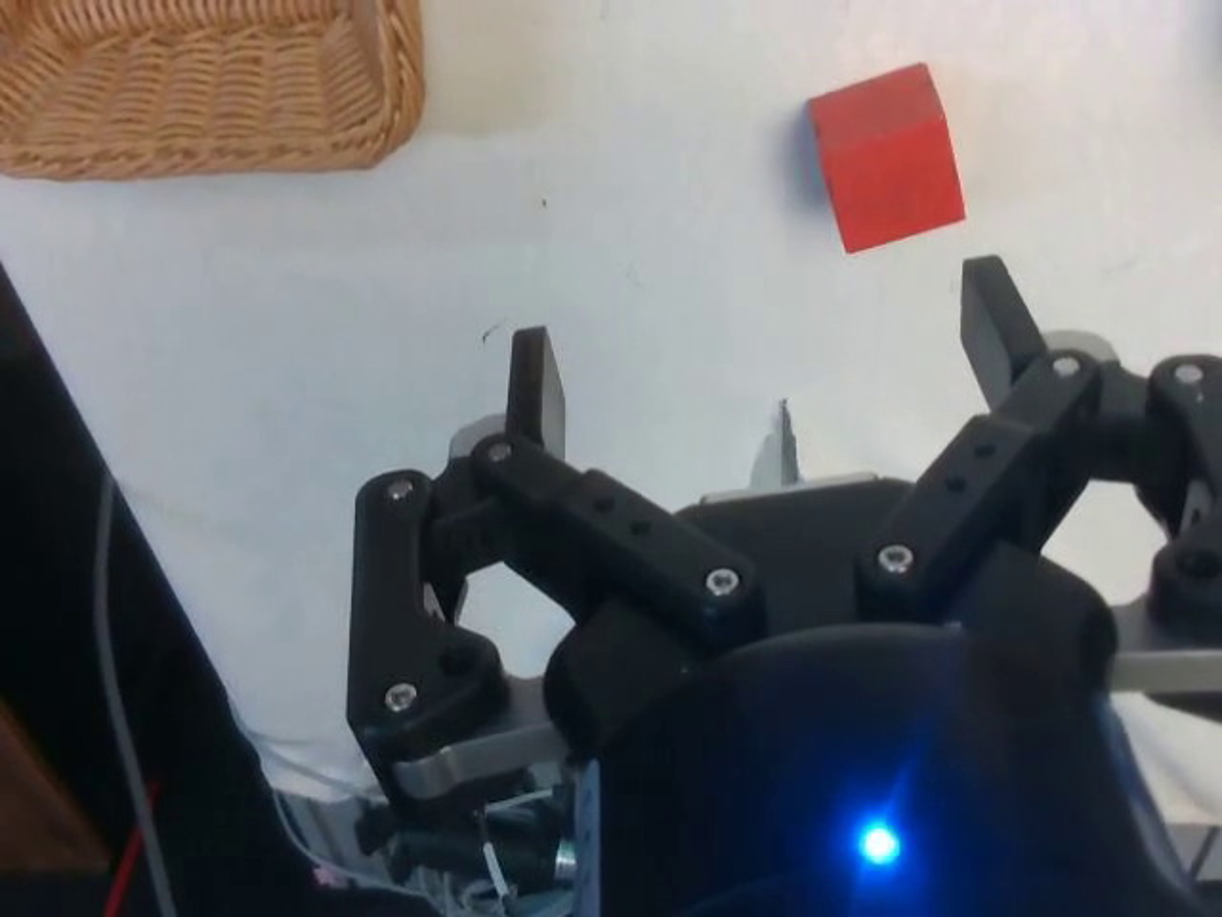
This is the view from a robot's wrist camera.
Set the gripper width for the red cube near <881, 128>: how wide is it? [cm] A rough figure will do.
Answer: Close to 5 cm.
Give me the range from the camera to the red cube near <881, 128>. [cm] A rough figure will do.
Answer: 45 cm, roughly.
